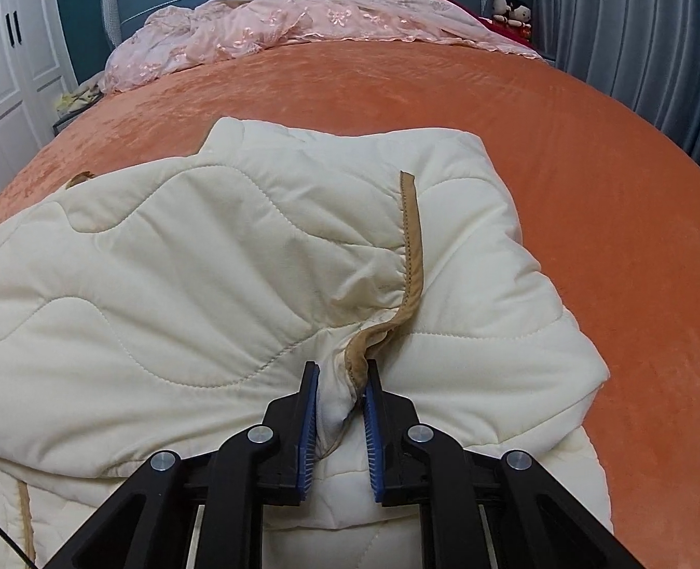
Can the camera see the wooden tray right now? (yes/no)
no

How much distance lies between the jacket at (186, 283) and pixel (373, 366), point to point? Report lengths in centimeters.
8.1 centimeters

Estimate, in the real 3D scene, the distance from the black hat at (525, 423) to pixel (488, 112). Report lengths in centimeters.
I don't see any black hat in this image.

